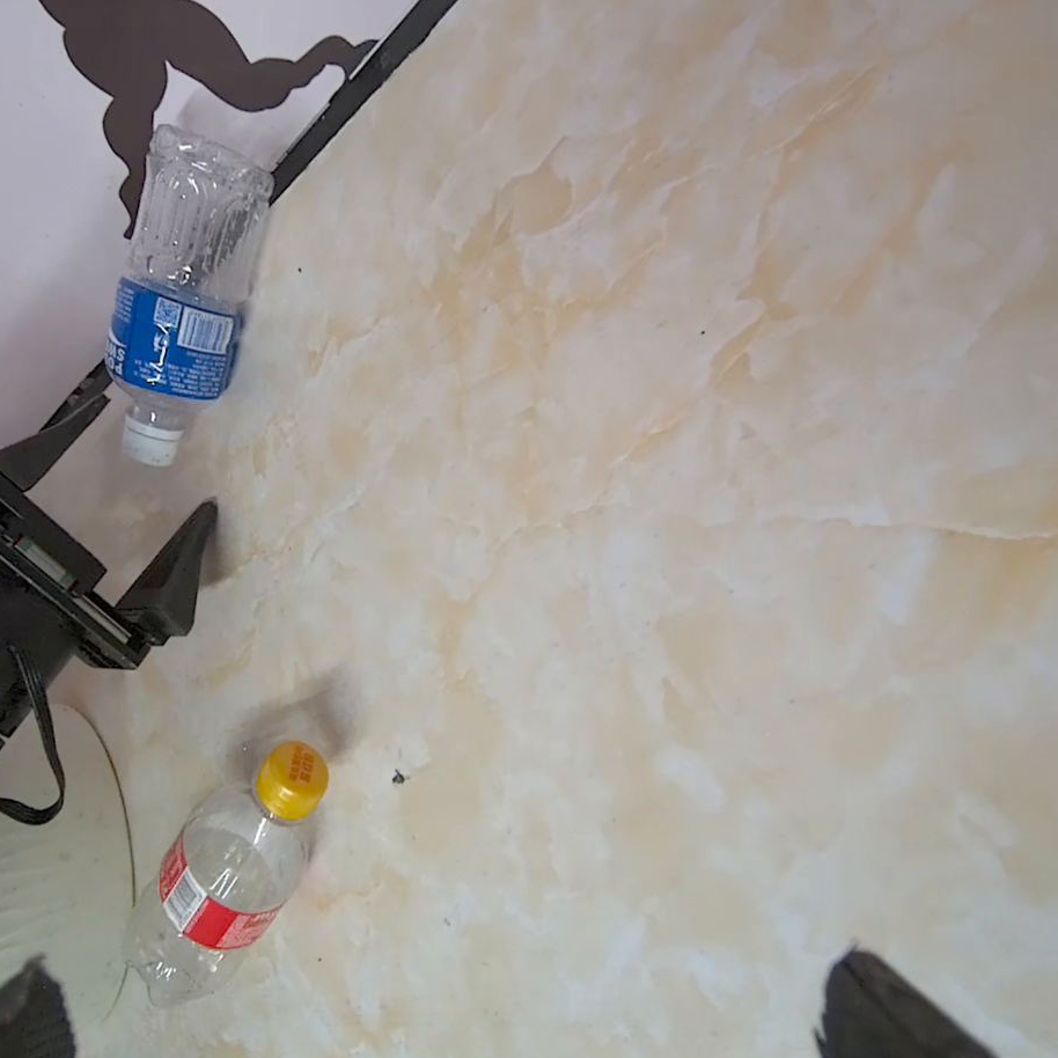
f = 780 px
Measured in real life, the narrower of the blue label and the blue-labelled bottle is the blue label.
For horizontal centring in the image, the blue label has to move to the right.
